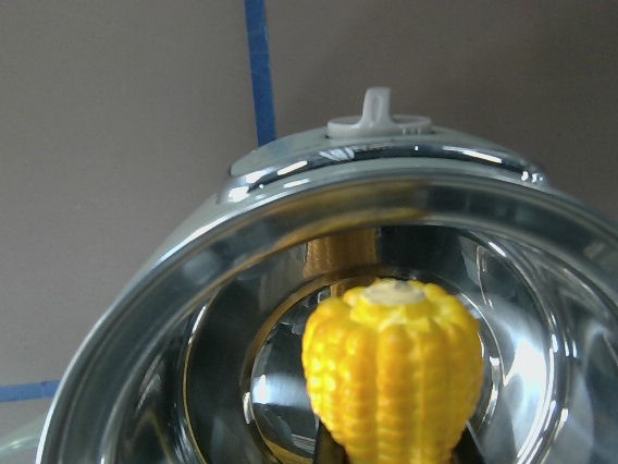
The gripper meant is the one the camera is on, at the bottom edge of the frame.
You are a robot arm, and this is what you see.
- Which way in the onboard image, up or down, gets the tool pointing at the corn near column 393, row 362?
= up
